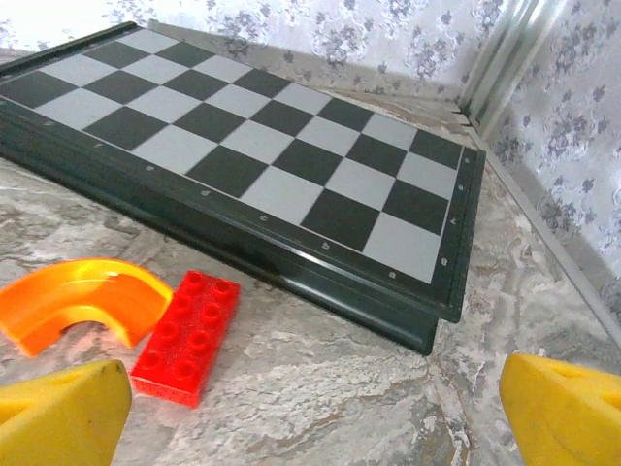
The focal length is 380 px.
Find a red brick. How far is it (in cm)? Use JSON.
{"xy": [186, 334], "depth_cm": 18.6}
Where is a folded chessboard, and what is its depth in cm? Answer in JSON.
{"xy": [263, 146], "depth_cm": 26.6}
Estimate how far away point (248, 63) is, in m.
0.433
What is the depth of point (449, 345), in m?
0.230
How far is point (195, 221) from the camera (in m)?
0.231
